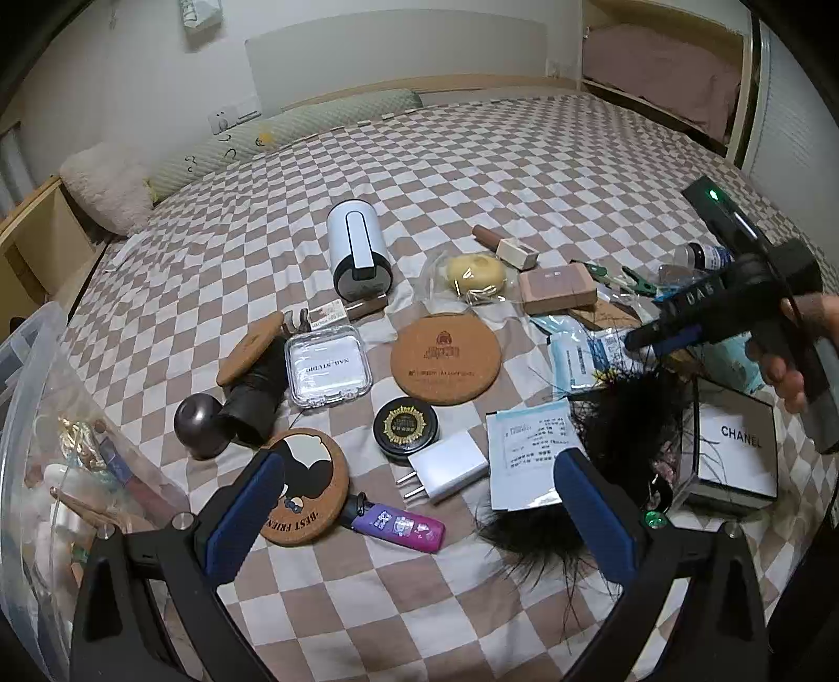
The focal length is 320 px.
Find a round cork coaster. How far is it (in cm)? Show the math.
Location: (444, 358)
Edges: (390, 359), (501, 359)
Size in the image = 501 - 390 = 111 px
True size ≈ 9.6 cm
Distance from the camera = focal length × true size / size in the image = 320 × 9.6 / 111 = 27.7 cm
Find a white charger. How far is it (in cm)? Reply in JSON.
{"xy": [452, 462], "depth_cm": 20.7}
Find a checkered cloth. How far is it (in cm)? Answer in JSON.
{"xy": [578, 176], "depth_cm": 48.2}
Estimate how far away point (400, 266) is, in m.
0.36
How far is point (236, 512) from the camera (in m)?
0.07
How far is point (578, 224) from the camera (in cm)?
39.4
